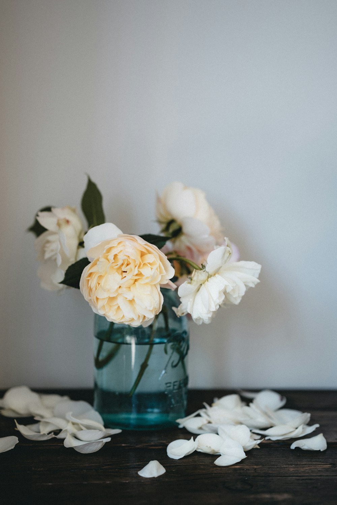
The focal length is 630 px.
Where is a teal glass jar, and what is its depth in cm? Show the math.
Position in the image: (142, 370)
Opposite edges: (128, 428), (162, 289)
Size in the image = sqrt((162 - 128)^2 + (428 - 289)^2) = 143 px
Physical size: about 12.7 cm
Distance = focal length * physical size / size in the image = 630 * 12.7 / 143 = 56.0 cm
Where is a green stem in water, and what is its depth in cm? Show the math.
Position in the image: (146, 359)
Opposite edges: (131, 396), (157, 315)
Size in the image = sqrt((157 - 131)^2 + (396 - 315)^2) = 85 px
Physical size: about 7.4 cm
Distance = focal length * physical size / size in the image = 630 * 7.4 / 85 = 54.8 cm
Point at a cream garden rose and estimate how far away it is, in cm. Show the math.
Position in the image: (124, 276)
Opposite edges: (99, 226), (147, 324)
Size in the image = sqrt((147 - 99)^2 + (324 - 226)^2) = 109 px
Physical size: about 8.4 cm
Distance = focal length * physical size / size in the image = 630 * 8.4 / 109 = 48.6 cm
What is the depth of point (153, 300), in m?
0.48
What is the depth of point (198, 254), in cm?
57.9
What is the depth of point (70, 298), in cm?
64.8
